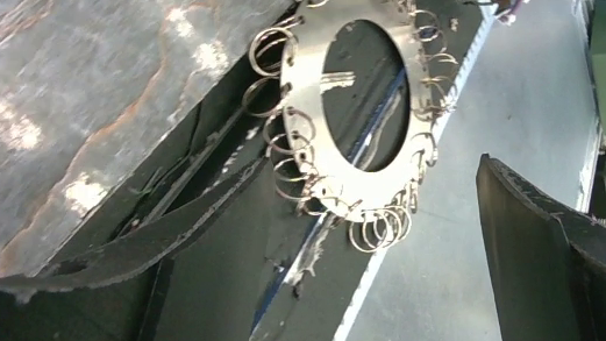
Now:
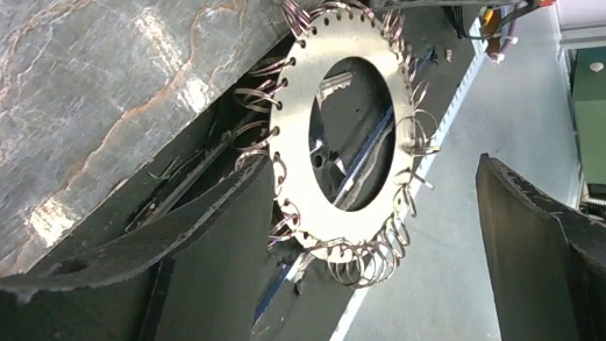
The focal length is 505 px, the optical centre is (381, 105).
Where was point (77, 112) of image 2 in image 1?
[33, 143]
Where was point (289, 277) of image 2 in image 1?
[287, 280]
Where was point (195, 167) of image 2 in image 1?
[177, 180]
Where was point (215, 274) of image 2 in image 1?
on the gripper
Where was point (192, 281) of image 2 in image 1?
on the gripper
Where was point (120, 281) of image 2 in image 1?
on the gripper
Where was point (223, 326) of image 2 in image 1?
on the gripper
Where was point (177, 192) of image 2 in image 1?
[158, 209]
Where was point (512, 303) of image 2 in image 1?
on the gripper
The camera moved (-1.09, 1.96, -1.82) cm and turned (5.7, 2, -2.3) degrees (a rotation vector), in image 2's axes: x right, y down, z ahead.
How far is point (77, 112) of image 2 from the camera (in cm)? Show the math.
Same point in image 1: (33, 143)
Lens distortion: small
Corrected for the turn = (33, 143) rotated by (-5.7, -2, 2.3) degrees = (0, 181)
Parallax in x = 0 - 77 = -77 px
Pixels from centre = 0 - 381 = -381 px
Depth = (focal length · move right - pixels from centre · move ahead) / parallax = (505 · (-1.09) - (-381) · (-1.82)) / (-77) = (-550.45 - 693.42) / (-77) = -1243.87 / (-77) = 16.2 cm
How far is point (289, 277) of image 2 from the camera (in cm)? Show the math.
Same point in image 1: (287, 280)
Lens distortion: small
Corrected for the turn = (287, 280) rotated by (-5.7, -2, 2.3) degrees = (256, 336)
Parallax in y = 336 - 277 = 59 px
Pixels from centre = 336 - 105 = 231 px
Depth = (focal length · move down - pixels from centre · move ahead) / parallax = (505 · 1.96 - 231 · (-1.82)) / 59 = (989.8 - (-420.42)) / 59 = 1410.22 / 59 = 23.9 cm
